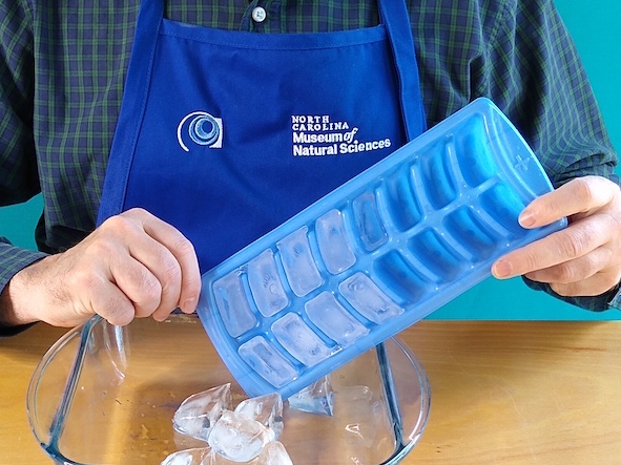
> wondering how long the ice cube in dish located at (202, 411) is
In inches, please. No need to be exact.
2
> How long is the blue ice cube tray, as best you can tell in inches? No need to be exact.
10
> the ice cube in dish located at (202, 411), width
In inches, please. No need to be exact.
1
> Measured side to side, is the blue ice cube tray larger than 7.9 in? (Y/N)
N.
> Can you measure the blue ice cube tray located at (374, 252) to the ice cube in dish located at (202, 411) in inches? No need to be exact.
7
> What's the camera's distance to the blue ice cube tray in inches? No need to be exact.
33
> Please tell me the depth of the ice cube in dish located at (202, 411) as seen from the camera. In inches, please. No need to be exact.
35
